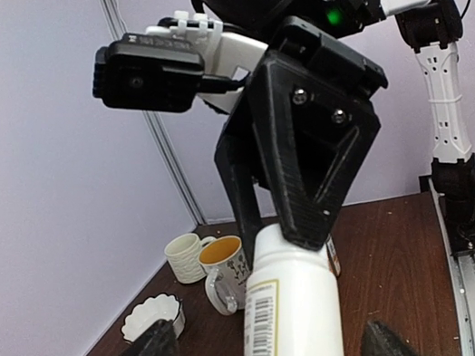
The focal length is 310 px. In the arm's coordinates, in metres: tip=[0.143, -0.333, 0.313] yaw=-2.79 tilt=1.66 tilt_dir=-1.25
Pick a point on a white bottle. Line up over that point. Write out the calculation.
White bottle: pixel (293, 336)
Where the gripper would land: (270, 338)
Offset right in the picture ≈ 0.010 m
Offset up in the picture ≈ -0.008 m
Picture right, in the arm's axes = (cos(yaw), sin(yaw)) = (cos(-2.79), sin(-2.79)) = (-0.939, -0.344)
Picture up, in the arm's axes = (-sin(yaw), cos(yaw)) = (0.344, -0.939)
Move = offset right · picture right + offset up · picture up = 0.010 · (-0.939, -0.344) + (-0.008) · (0.344, -0.939) = (-0.012, 0.004) m
Target = tip + move = (0.143, -0.333) + (-0.012, 0.004) = (0.131, -0.329) m
Distance to move = √((-0.012)² + 0.004²) = 0.013 m
Lined up already (within 0.02 m)? 0.013 < 0.02, so yes
